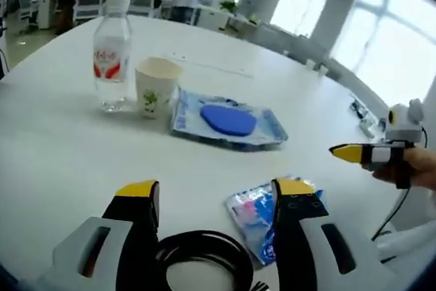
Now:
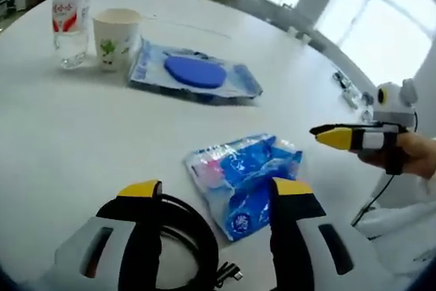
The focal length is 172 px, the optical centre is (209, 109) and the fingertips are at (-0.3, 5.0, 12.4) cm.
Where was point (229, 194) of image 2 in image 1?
[265, 230]
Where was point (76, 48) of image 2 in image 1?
[117, 93]
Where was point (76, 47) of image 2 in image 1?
[118, 93]
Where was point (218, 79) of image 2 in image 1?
[250, 127]
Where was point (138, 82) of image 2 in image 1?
[179, 132]
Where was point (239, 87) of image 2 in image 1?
[268, 133]
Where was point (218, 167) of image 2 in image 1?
[253, 206]
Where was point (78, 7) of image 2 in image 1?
[121, 58]
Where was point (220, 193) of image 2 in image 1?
[256, 228]
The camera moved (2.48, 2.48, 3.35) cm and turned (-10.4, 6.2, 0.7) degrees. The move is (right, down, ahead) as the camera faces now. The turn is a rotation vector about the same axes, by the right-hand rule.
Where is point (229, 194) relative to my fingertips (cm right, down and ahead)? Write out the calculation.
Same point in image 1: (265, 230)
Lens distortion: too large to triangulate
Depth by eye ≈ 13.3 cm
Right of the camera ≈ 1.8 cm
Down from the camera ≈ 7.3 cm
From the fingertips = (right, down, depth) − fingertips = (1.8, 7.3, 13.3) − (-0.3, 5.0, 12.4) = (2.1, 2.3, 0.9) cm
Between the fingers? no
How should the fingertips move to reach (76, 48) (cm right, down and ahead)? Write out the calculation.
Same point in image 1: (117, 93)
Lens distortion: too large to triangulate
Depth by eye ≈ 17.7 cm
Right of the camera ≈ -18.9 cm
Down from the camera ≈ -8.6 cm
From the fingertips = (right, down, depth) − fingertips = (-18.9, -8.6, 17.7) − (-0.3, 5.0, 12.4) = (-18.6, -13.6, 5.3) cm
Between the fingers? no
